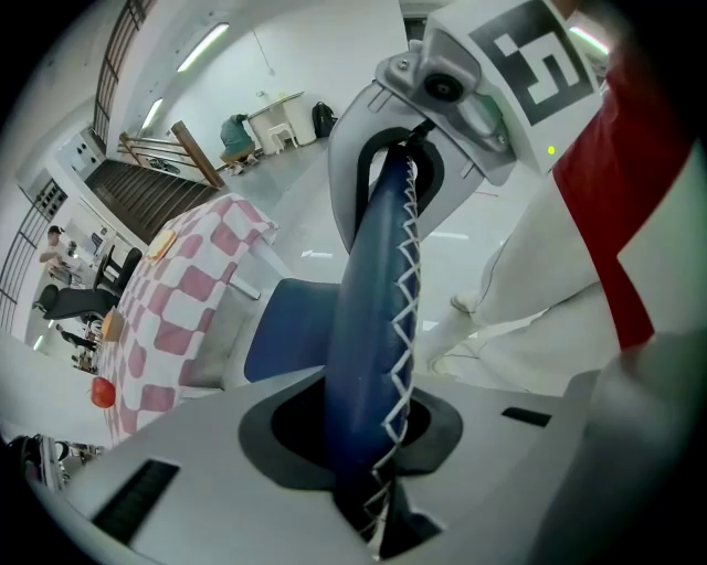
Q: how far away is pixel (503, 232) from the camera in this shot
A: Approximately 990 millimeters.
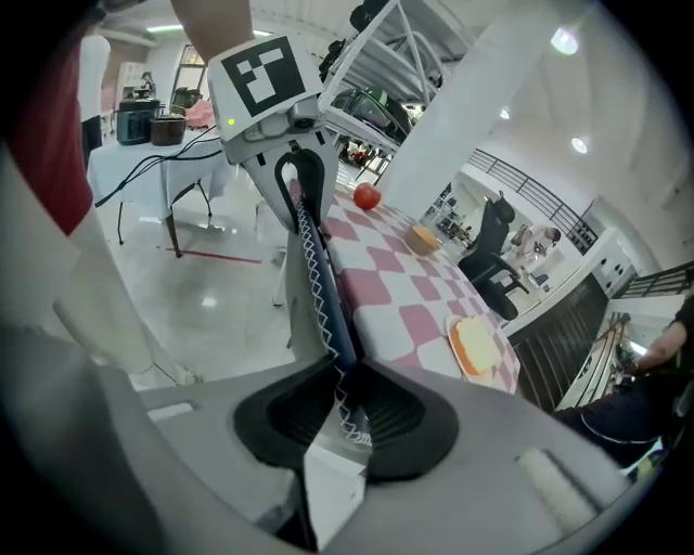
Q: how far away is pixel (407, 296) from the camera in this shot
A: Approximately 272 millimeters.
